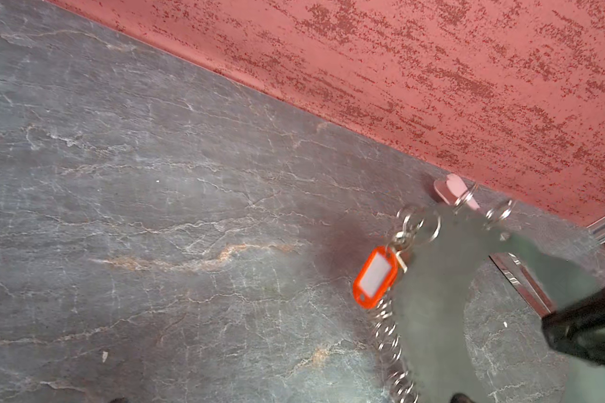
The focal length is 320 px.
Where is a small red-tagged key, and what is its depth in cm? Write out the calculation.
Location: (375, 278)
Edge pixels: (359, 304), (391, 252)
Apparent size = √((391 - 359)² + (304 - 252)²) = 61 px
Real size ≈ 4.6 cm
Distance = focal length × real size / apparent size = 320 × 4.6 / 61 = 24.1 cm
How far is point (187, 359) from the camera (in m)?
0.221
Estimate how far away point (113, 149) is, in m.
0.297
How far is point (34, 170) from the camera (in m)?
0.253
